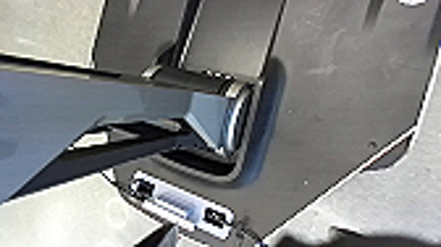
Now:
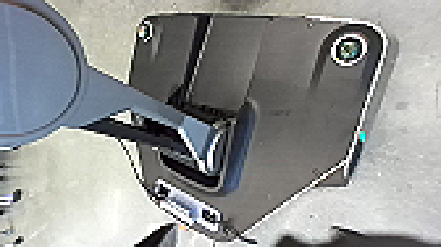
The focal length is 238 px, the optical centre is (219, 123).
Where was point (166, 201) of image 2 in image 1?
[152, 200]
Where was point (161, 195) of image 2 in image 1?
[143, 195]
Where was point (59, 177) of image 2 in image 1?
out of view
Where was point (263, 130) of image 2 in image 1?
[297, 94]
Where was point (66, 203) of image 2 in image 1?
out of view
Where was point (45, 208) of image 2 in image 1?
out of view
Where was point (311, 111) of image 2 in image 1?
[363, 67]
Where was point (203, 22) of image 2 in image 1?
out of view
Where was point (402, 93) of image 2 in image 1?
hidden
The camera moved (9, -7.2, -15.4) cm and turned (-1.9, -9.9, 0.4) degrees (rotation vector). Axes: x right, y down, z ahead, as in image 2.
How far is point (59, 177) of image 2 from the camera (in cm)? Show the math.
In image 1: out of view, so can't triangulate
Depth by eye ≈ 179.7 cm
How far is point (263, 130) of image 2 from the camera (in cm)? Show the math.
In image 1: (297, 94)
Lens distortion: small
Corrected for the turn = (297, 94) rotated by (1.9, 9.9, -0.4) degrees = (346, 83)
Parallax in x = 346 - 263 = 83 px
Pixels from centre = 346 - 219 = 127 px
Depth = (focal length · move right - pixels from centre · move ahead) / parallax = (238 · 9 - 127 · (-15.4)) / 83 = (2142 - (-1955.8)) / 83 = 4097.8 / 83 = 49.4 cm
